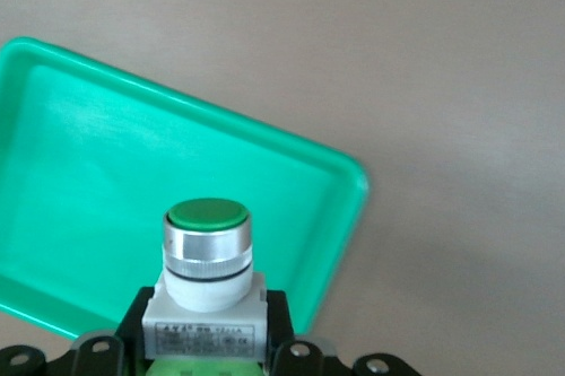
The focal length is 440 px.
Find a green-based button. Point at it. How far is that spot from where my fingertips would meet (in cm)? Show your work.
Where the fingertips would meet: pixel (211, 330), depth ≈ 16.4 cm
Green-based button: pixel (203, 213), depth ≈ 13.2 cm
Forward = object depth - fingertip depth = 13.2 - 16.4 = -3.2 cm
Right of the fingertips ≈ 0.0 cm
Down from the fingertips ≈ -4.8 cm
Distance = √(forward² + right² + down²) = √((-3.2)² + 0.0² + (-4.8)²) = 5.8 cm
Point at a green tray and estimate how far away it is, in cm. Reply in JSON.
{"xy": [88, 148], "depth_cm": 40.2}
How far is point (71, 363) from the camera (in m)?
0.117
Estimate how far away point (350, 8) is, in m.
0.364
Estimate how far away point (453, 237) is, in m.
0.386
